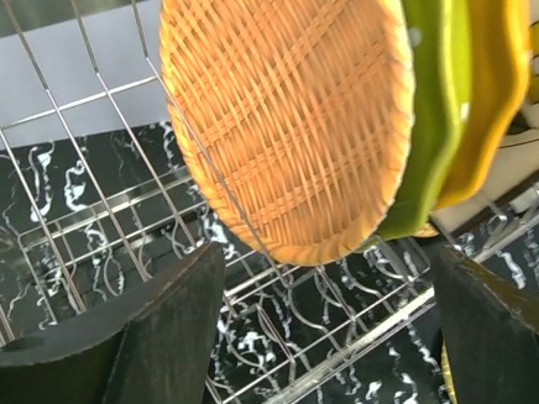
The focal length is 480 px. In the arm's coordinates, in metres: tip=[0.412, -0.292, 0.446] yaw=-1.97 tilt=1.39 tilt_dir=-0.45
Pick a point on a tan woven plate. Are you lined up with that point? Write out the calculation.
Tan woven plate: at (284, 48)
Going straight down, the gripper lands at: (243, 400)
Gap right in the picture: about -0.018 m (measured parallel to the ground, though from here the point appears right of the landing spot)
Gap up in the picture: about 0.097 m
Picture right, in the arm's axes = (cos(yaw), sin(yaw)) = (cos(-1.97), sin(-1.97)) = (-0.389, -0.921)
Picture up, in the arm's axes = (-sin(yaw), cos(yaw)) = (0.921, -0.389)
Move = gap right * picture right + gap up * picture up = -0.018 * (-0.389, -0.921) + 0.097 * (0.921, -0.389) = (0.096, -0.021) m
Target = tip + move = (0.412, -0.292) + (0.096, -0.021) = (0.508, -0.313) m
Distance to move = sqrt(0.096^2 + (-0.021)^2) = 0.098 m
Lined up (within 0.02 m)? 0.098 >= 0.02, so no
